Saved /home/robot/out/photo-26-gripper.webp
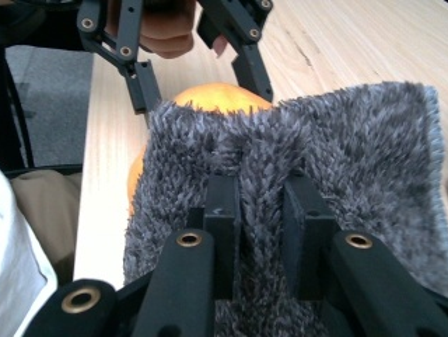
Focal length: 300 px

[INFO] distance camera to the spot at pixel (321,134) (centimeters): 9
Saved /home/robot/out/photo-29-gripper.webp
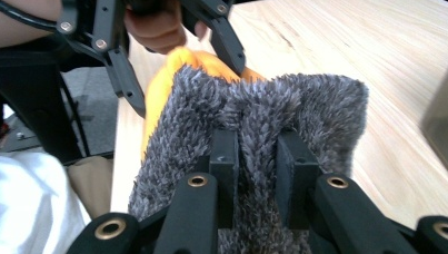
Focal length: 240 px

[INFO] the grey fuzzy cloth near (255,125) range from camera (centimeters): 9
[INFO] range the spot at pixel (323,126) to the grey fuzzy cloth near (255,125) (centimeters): 3
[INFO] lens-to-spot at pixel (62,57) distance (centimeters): 34
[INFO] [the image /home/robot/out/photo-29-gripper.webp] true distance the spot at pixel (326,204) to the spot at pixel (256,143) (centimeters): 3
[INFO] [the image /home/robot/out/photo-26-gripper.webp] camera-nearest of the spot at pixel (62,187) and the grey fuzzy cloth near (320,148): grey fuzzy cloth near (320,148)
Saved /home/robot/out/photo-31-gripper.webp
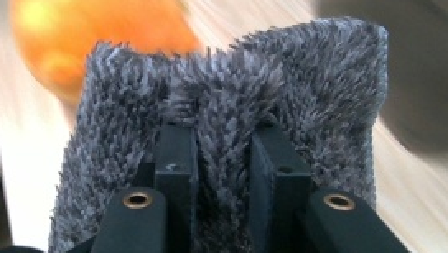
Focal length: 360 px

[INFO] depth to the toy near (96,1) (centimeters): 22
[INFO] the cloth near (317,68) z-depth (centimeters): 10
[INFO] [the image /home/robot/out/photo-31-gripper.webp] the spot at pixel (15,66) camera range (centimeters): 31
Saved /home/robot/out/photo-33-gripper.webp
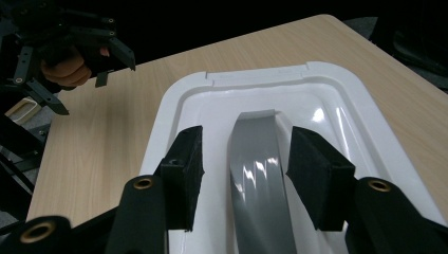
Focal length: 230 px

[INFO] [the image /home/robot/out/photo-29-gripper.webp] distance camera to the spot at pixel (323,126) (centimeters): 10
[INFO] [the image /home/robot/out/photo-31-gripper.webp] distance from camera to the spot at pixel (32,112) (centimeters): 28
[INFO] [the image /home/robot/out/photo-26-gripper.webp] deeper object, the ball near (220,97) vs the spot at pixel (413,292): ball near (220,97)
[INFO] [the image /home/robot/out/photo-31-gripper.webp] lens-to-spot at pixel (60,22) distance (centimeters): 21
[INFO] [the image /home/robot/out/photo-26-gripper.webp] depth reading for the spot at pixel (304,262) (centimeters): 8
